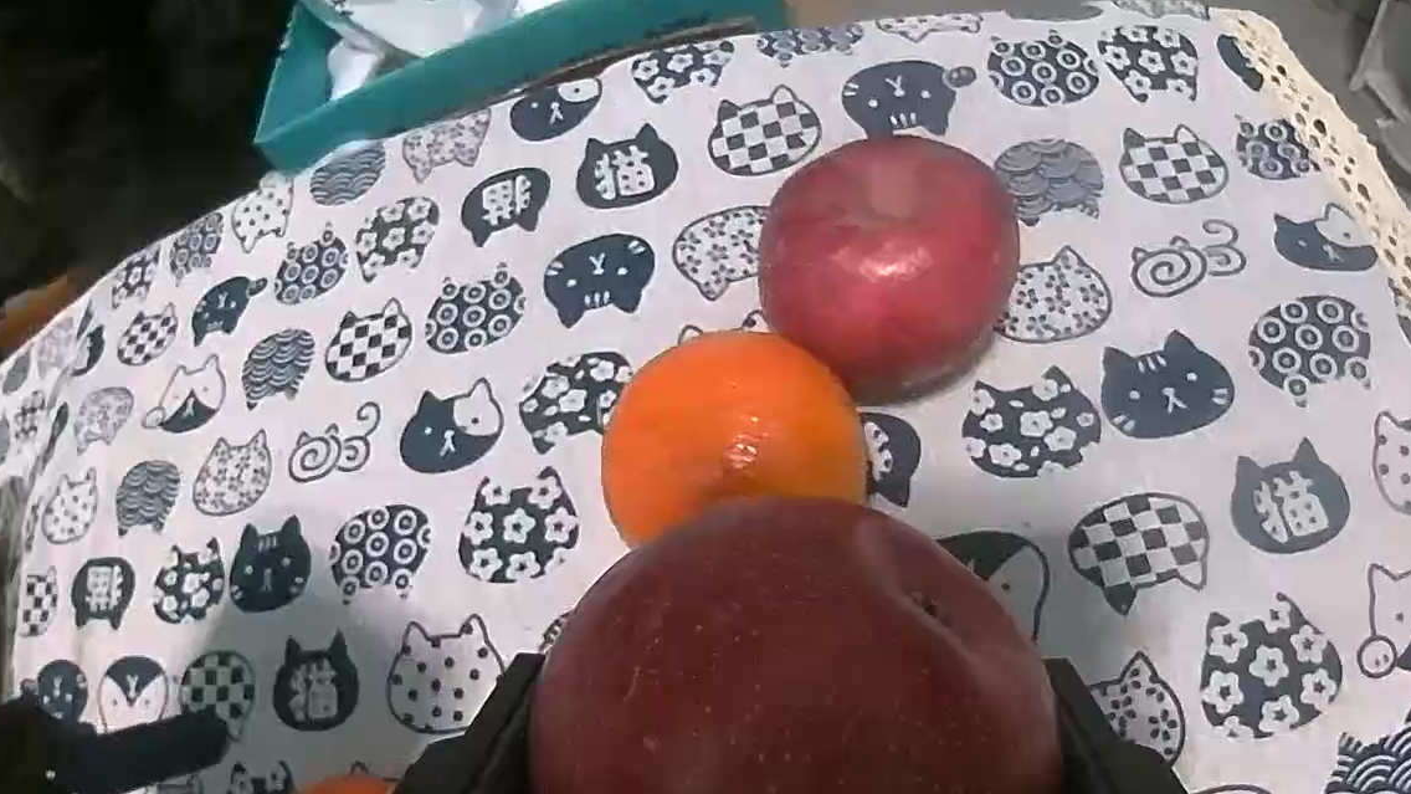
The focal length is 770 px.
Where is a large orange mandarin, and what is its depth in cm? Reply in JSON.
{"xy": [729, 414], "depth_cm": 17.0}
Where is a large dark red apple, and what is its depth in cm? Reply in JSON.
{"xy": [798, 727], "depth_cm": 7.2}
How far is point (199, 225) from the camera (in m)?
0.280
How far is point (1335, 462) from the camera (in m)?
0.182
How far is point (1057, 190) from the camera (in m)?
0.242
